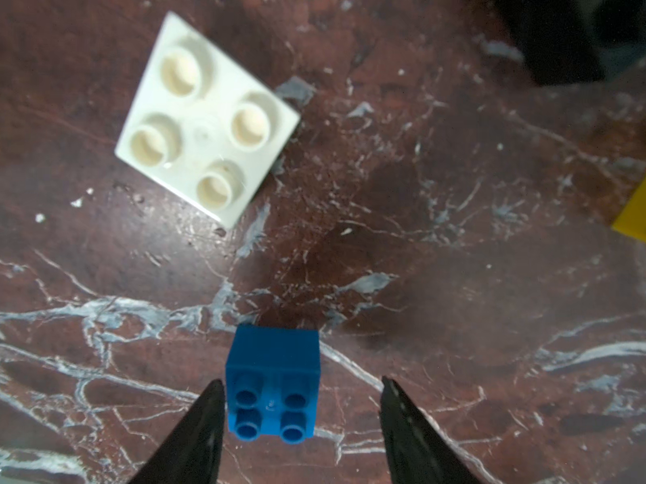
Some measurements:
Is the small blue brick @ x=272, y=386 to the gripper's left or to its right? Left
